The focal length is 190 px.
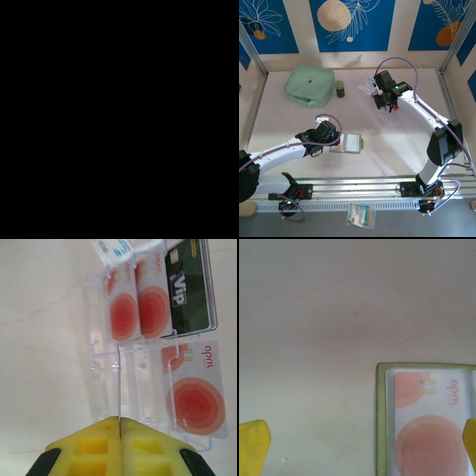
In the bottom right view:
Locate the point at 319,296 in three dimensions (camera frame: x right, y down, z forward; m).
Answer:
(-0.034, -0.054, 0.173)

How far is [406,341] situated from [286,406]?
11.2 cm

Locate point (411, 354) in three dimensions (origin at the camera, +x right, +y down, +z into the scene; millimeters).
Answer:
(46, -3, 165)

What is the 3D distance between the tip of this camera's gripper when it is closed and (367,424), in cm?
6.3

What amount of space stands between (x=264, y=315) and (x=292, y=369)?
0.054 m

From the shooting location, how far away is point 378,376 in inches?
6.26

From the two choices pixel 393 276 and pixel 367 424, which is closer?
pixel 367 424

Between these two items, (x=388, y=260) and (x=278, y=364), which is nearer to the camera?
(x=278, y=364)

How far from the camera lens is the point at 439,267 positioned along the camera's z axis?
181 mm

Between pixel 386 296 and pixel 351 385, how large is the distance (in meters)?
0.086

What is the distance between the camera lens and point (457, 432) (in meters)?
0.141

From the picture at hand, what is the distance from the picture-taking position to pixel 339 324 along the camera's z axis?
0.169 meters

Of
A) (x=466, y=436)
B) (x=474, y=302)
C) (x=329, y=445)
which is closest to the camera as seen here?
(x=466, y=436)

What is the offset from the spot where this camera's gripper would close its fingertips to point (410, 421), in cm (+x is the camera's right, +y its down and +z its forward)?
(3.5, 1.3, 4.9)

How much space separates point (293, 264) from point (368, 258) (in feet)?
0.229

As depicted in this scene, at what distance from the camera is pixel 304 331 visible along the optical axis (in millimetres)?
167

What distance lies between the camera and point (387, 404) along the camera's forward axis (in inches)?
5.92

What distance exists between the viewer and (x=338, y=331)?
0.549ft

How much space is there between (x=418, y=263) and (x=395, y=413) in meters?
0.139

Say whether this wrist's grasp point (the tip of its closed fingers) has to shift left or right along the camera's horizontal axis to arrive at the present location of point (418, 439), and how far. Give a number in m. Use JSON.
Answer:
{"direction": "right", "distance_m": 0.041}

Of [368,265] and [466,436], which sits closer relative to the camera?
[466,436]

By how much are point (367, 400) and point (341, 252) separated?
0.452 ft

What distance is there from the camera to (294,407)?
155 millimetres

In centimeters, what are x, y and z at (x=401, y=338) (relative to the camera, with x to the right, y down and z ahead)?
(3.8, -1.6, 16.7)

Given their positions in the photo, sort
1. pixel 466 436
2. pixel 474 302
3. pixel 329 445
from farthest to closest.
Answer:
1. pixel 474 302
2. pixel 329 445
3. pixel 466 436

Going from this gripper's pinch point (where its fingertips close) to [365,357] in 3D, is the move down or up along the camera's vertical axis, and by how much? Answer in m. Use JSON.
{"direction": "up", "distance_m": 0.035}

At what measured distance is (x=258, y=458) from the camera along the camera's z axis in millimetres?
87
